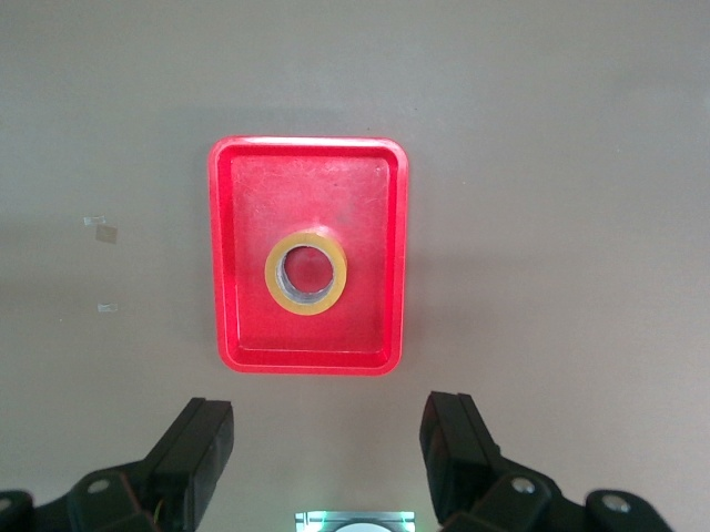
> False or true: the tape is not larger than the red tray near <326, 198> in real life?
True.
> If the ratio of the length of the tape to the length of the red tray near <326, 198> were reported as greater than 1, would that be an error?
Yes.
